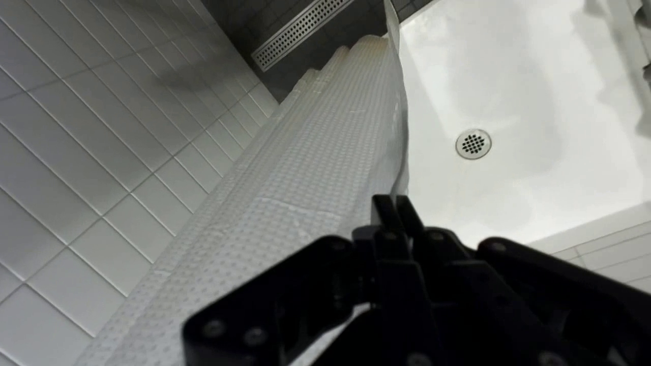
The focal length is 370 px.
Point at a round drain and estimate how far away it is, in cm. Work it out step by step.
Location: (473, 143)
Edges: (469, 129), (477, 159)
Size in pixels = √((477 − 469)² + (159 − 129)²) = 31 px
Actual size ≈ 11.3 cm
Distance = focal length × actual size ÷ size in pixels = 370 × 11.3 ÷ 31 = 134.9 cm
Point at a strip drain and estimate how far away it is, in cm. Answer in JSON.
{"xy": [300, 33], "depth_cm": 120.1}
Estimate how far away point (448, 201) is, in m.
1.418
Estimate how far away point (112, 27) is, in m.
0.832
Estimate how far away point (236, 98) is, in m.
1.131
